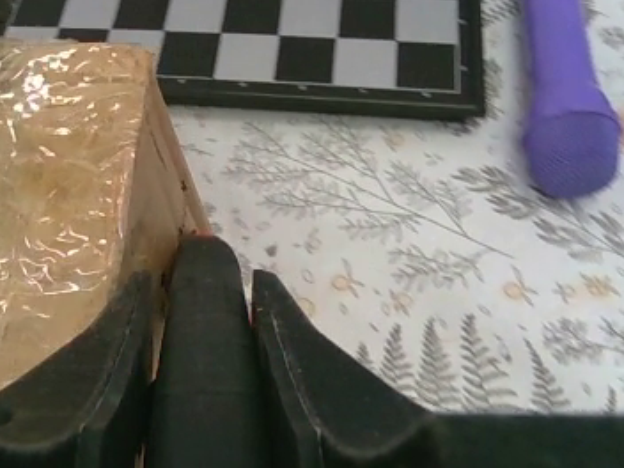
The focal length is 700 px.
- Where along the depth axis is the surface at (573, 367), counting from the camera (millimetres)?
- The camera is 362 millimetres from the surface at (573, 367).
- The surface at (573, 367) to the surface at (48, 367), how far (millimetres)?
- ~319 millimetres
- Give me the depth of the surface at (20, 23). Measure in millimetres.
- It's 429 millimetres away.
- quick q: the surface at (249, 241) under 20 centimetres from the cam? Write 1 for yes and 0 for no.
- 0
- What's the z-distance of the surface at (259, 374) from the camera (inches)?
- It's roughly 4.4 inches from the lens.
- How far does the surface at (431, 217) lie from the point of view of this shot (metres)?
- Its depth is about 0.396 metres.
